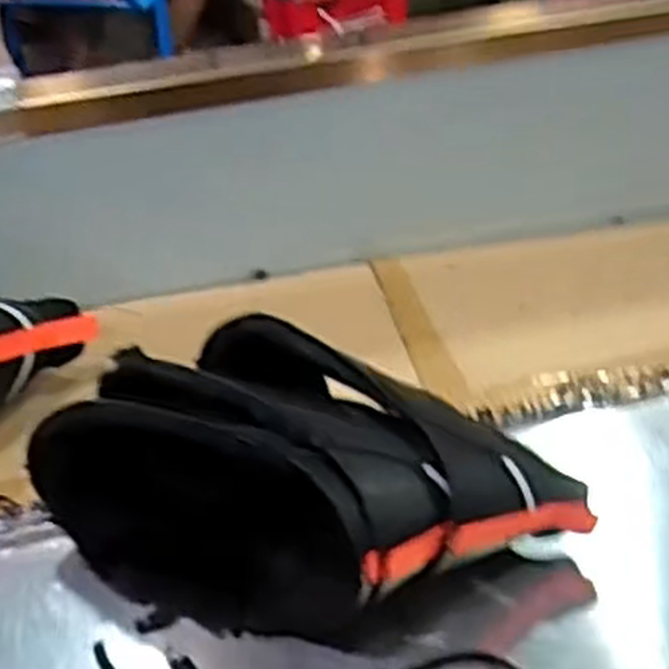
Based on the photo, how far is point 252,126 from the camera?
0.82 m

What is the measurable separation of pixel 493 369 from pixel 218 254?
29.5 cm

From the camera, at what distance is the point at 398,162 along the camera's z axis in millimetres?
851

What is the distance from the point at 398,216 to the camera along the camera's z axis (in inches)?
34.31

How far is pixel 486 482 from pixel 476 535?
0.03m

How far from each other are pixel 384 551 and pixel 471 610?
10.0 cm

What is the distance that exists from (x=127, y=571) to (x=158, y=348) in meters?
0.19

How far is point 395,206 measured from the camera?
867mm

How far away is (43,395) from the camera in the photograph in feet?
2.26

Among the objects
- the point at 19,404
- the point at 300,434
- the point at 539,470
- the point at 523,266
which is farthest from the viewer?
the point at 523,266

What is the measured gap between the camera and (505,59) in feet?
2.66

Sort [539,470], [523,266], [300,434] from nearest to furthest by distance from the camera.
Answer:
[300,434] → [539,470] → [523,266]

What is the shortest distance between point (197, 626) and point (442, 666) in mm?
136

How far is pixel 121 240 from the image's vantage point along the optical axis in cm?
84.1

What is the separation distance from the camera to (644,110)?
2.708 ft

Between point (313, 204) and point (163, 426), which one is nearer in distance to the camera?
point (163, 426)

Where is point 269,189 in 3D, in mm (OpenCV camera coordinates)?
(-56, -125, 854)

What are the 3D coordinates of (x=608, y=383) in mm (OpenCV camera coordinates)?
(186, 33, 666)

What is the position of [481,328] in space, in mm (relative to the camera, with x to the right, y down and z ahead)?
(108, -4, 726)

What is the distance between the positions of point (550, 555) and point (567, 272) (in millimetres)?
284

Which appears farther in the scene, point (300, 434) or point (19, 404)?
point (19, 404)

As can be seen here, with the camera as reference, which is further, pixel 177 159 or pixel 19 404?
pixel 177 159

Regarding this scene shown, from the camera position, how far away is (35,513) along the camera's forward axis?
2.010ft
